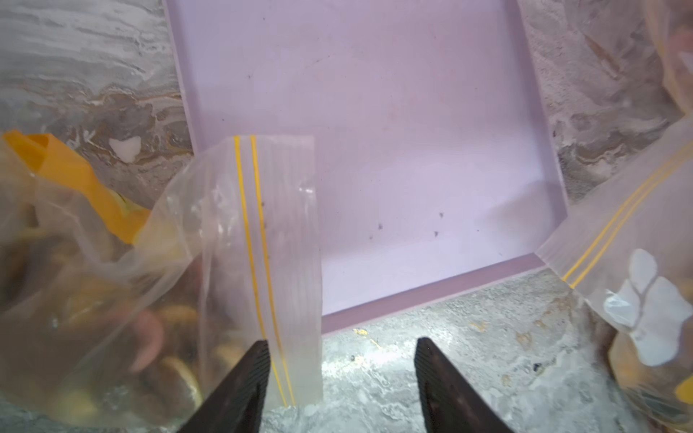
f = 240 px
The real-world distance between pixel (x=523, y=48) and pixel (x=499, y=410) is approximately 28cm.
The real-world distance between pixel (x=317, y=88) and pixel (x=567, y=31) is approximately 23cm.
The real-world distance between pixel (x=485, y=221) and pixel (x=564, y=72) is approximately 15cm.
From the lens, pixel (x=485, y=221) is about 20cm away.
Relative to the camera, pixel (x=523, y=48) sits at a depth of 21cm.
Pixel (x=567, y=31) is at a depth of 22cm.
